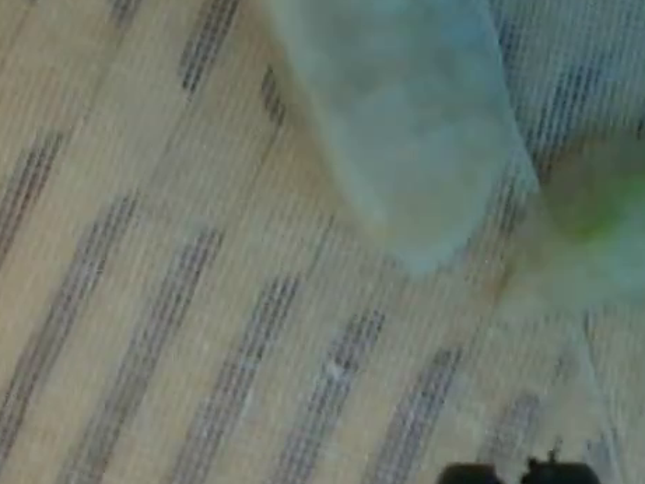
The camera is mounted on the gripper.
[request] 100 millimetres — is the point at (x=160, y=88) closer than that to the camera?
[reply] no
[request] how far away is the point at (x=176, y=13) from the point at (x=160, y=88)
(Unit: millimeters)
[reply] 12
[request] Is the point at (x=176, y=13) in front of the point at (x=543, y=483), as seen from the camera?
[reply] no
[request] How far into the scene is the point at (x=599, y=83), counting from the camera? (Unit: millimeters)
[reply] 201
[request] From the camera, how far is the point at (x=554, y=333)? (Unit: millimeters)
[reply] 197
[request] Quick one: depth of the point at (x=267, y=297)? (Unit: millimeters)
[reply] 201
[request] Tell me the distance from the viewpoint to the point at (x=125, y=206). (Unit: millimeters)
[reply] 204
